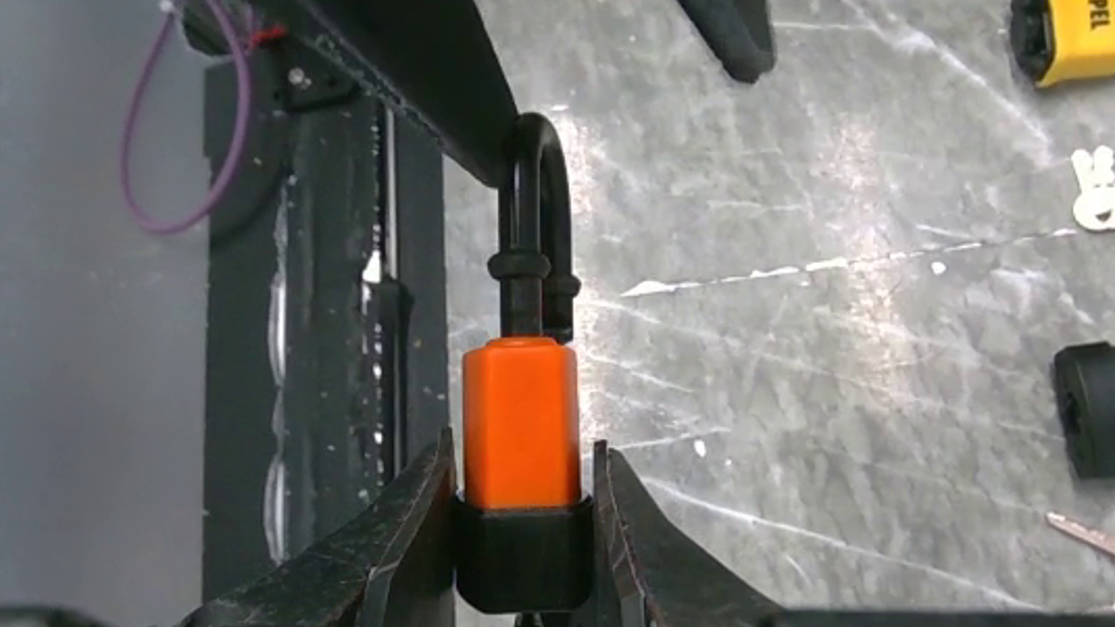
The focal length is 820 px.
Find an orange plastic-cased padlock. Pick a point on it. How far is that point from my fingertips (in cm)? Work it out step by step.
Where the fingertips would meet: pixel (525, 468), depth ~ 14.9 cm
Orange plastic-cased padlock: pixel (519, 382), depth ~ 12.6 cm
Forward = object depth - fingertip depth = 12.6 - 14.9 = -2.3 cm
Right of the fingertips ~ 0.0 cm
Down from the fingertips ~ -1.6 cm
Total distance = sqrt(forward**2 + right**2 + down**2) = sqrt((-2.3)**2 + 0.0**2 + (-1.6)**2) = 2.8 cm
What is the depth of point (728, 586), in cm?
8.4
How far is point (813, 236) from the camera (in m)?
0.41
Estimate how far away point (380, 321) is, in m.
0.47
